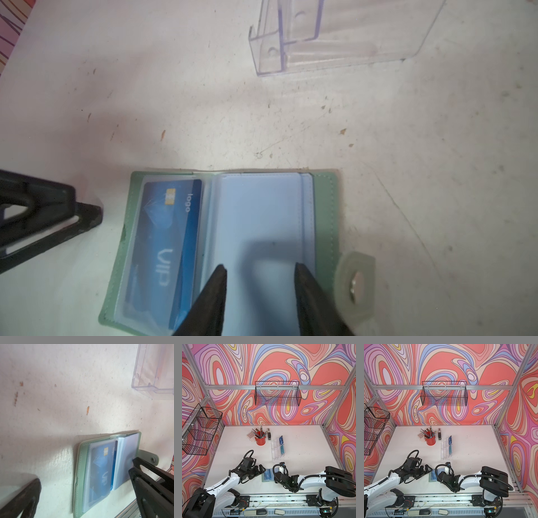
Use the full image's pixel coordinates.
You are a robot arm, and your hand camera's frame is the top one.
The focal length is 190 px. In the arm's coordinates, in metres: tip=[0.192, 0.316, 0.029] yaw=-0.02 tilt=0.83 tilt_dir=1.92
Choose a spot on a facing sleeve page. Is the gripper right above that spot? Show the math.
Facing sleeve page: at (262, 209)
Going straight down, the gripper lands at: (265, 269)
Gap right in the picture ≈ -0.003 m
Gap up in the picture ≈ 0.031 m
Picture right, in the arm's axes = (cos(yaw), sin(yaw)) = (cos(-0.02), sin(-0.02)) = (1.000, -0.020)
Picture up, in the arm's axes = (-sin(yaw), cos(yaw)) = (0.020, 1.000)
Move = gap right × picture right + gap up × picture up = -0.003 × (1.000, -0.020) + 0.031 × (0.020, 1.000) = (-0.002, 0.031) m
Target = tip + move = (0.192, 0.316) + (-0.002, 0.031) = (0.190, 0.347) m
Length of the move = √((-0.002)² + 0.031²) = 0.031 m
Lined up (within 0.02 m)? 0.031 ≥ 0.02, so no
